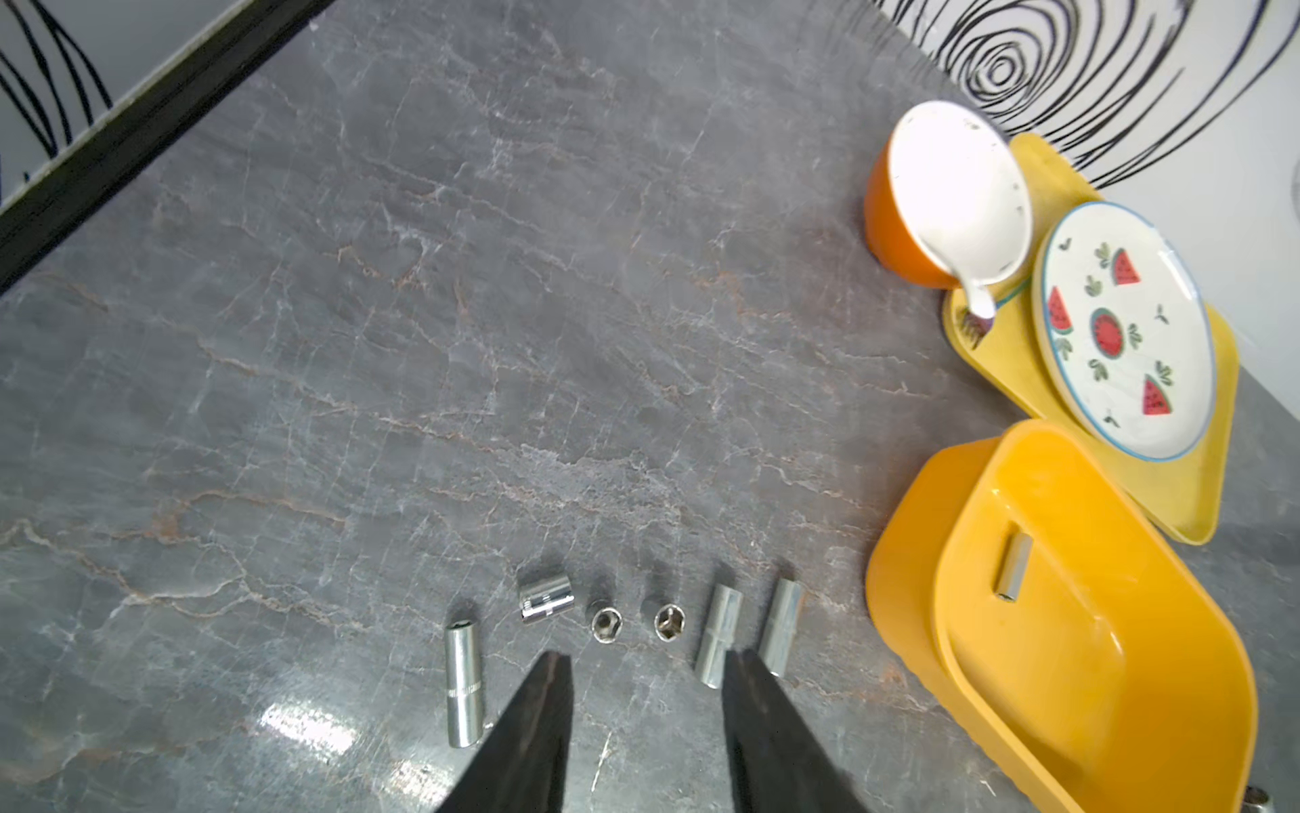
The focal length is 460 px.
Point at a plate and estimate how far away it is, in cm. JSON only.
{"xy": [1121, 326], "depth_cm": 38.8}
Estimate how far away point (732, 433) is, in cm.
27.9
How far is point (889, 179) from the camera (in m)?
0.27
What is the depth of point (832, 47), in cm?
35.6
